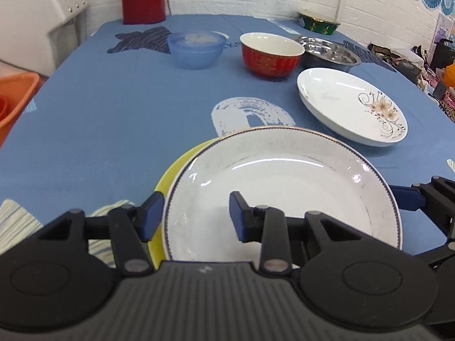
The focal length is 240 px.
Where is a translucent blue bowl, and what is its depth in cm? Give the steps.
Position in the image: (195, 49)
Edge pixels: (169, 50), (223, 50)
Size in the image = 223 - 169 = 54 px
Actual size ≈ 8.5 cm
Distance = focal length * actual size / size in the image = 240 * 8.5 / 54 = 37.8 cm
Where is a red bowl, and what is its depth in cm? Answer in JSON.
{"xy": [268, 54], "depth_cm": 32.0}
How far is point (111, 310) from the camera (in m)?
0.041
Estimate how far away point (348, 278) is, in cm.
4.7
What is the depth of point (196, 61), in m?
0.367
